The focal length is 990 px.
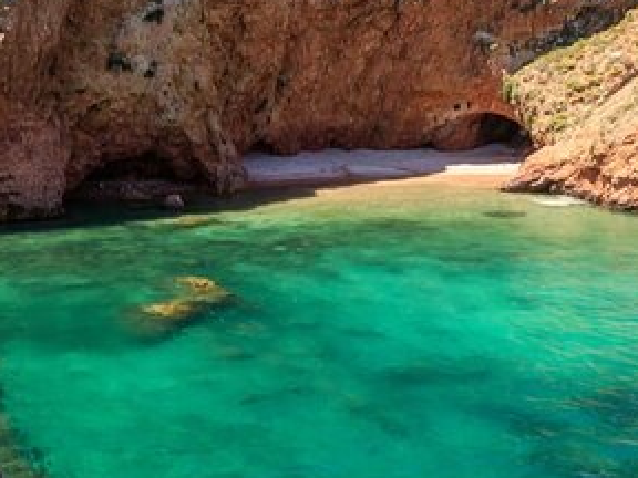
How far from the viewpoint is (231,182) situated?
214ft

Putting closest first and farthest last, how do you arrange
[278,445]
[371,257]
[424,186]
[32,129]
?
[278,445], [371,257], [32,129], [424,186]

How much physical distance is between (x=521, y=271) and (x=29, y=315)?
2132 cm

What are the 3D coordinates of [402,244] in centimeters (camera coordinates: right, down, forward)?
(395, 30, 4954)

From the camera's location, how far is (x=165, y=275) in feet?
139

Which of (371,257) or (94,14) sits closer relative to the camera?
(371,257)

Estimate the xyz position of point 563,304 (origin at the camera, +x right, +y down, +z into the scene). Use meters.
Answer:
(9.24, 2.55, 39.61)

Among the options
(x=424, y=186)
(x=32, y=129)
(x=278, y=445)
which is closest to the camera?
(x=278, y=445)

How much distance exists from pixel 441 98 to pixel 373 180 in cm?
947

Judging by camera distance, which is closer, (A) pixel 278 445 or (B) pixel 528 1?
(A) pixel 278 445

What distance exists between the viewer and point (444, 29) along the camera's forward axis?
71.7m

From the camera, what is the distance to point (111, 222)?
54969 mm

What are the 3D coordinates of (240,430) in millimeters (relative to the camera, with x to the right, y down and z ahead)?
(-2131, 5187, 26469)

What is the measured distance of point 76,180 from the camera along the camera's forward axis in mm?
61565

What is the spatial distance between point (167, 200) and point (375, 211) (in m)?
12.6

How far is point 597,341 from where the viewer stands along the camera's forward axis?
115 ft

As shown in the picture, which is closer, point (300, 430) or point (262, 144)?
point (300, 430)

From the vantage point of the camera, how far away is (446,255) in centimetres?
4723

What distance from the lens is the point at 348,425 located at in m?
27.0

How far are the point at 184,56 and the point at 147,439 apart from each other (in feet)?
128

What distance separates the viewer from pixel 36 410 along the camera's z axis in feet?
89.8

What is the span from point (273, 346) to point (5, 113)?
1122 inches

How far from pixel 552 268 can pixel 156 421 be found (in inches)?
929
